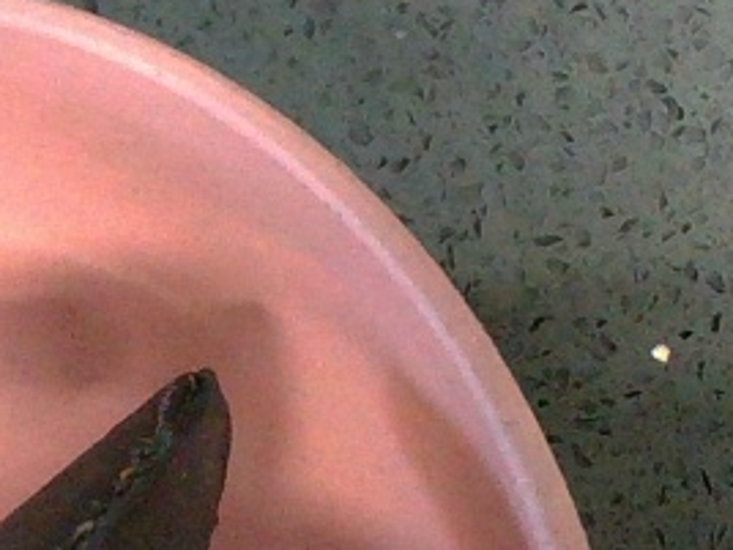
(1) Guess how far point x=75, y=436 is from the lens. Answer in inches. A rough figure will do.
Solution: The depth is 5 inches.
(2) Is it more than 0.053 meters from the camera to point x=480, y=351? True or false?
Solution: True.
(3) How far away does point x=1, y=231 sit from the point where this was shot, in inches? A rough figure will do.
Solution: It's roughly 5 inches from the lens.
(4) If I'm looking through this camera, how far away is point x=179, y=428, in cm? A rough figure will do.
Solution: I'd say 9 centimeters.
